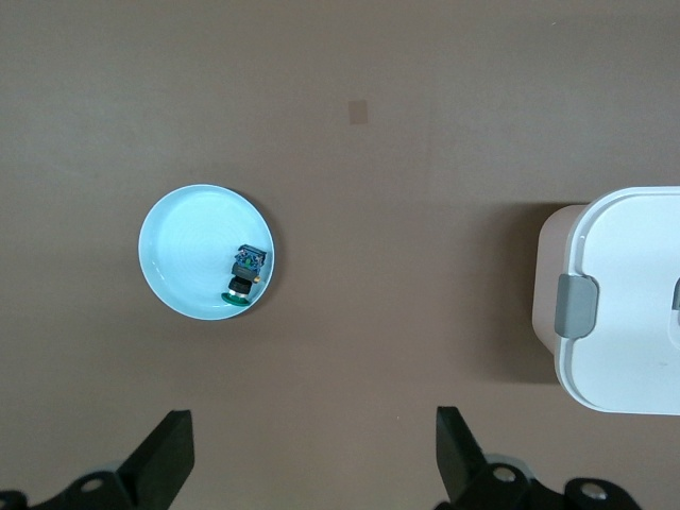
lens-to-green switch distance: 542mm.
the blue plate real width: 184mm.
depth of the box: 408mm.
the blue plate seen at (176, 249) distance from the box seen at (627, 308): 544mm.
